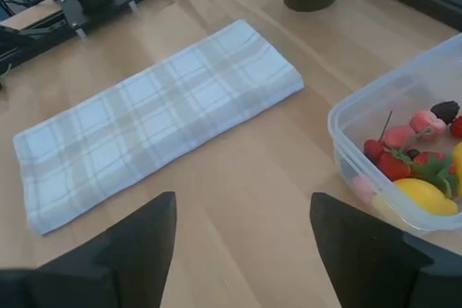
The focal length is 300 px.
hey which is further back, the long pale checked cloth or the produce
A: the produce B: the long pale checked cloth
B

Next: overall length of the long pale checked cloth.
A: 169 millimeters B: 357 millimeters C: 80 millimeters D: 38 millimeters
B

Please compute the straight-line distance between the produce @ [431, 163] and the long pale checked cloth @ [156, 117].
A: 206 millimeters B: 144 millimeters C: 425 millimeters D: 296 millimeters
D

